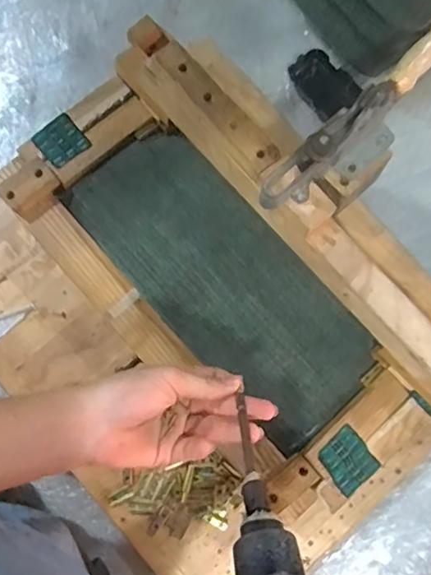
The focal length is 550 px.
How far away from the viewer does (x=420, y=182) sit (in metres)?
0.659

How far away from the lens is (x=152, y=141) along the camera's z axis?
616 mm

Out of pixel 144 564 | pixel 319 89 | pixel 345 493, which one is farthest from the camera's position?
pixel 319 89

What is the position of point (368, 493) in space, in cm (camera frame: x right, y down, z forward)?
(16.4, 22.1, 58.2)

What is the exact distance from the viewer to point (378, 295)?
0.512m

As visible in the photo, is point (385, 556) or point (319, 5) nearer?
point (385, 556)

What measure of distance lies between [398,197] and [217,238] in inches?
9.17

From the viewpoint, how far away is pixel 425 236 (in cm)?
65.0

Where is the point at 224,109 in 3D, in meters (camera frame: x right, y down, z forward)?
(0.009, -0.166, 0.526)

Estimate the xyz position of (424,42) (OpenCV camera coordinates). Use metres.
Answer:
(0.180, -0.210, 0.481)

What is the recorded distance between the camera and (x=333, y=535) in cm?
57.2

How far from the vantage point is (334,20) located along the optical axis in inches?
25.25

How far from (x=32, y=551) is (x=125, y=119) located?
1.430ft

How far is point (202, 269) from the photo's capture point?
0.582 metres

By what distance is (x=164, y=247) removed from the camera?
59.3 cm

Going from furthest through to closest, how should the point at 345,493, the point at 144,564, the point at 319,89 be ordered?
the point at 319,89 → the point at 144,564 → the point at 345,493

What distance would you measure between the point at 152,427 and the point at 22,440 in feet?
0.332

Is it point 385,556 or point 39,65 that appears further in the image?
point 39,65

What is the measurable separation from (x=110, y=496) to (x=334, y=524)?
24.0cm

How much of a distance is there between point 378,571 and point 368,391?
7.70 inches

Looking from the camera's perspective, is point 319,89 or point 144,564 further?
point 319,89

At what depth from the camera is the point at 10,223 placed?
65.2 cm

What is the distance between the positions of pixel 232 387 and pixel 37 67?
48.9 centimetres
